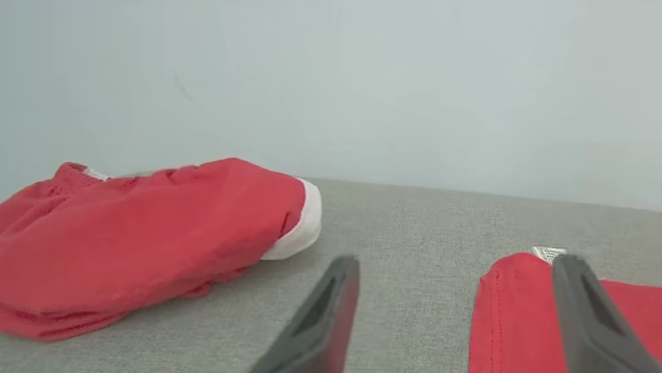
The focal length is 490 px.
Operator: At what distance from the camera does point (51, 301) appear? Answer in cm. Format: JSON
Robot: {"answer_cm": 28.1}
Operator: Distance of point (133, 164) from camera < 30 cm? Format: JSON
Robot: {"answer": false}
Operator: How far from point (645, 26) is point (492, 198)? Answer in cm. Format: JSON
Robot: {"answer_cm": 30.4}
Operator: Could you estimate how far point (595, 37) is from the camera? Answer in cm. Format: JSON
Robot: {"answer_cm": 53.6}
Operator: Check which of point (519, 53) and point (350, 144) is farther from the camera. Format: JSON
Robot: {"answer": "point (350, 144)"}
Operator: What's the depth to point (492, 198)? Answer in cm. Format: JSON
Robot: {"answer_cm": 43.3}
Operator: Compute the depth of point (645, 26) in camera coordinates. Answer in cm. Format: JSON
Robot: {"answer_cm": 51.8}
